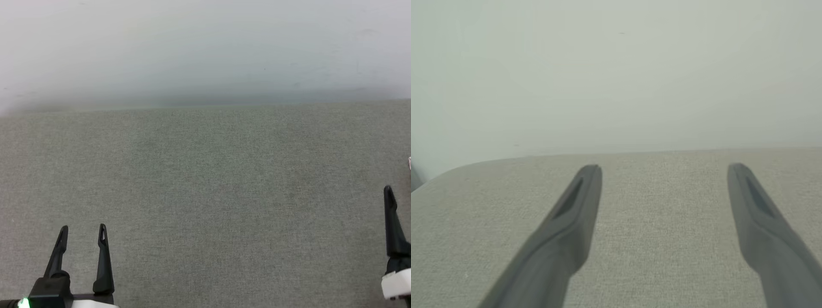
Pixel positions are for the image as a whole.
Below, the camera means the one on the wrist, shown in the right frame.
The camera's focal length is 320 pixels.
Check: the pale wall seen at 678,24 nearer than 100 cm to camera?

yes

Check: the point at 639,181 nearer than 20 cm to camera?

no

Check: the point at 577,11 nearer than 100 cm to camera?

yes

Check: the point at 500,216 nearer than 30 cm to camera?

no

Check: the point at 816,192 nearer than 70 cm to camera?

yes

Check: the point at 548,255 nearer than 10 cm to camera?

yes

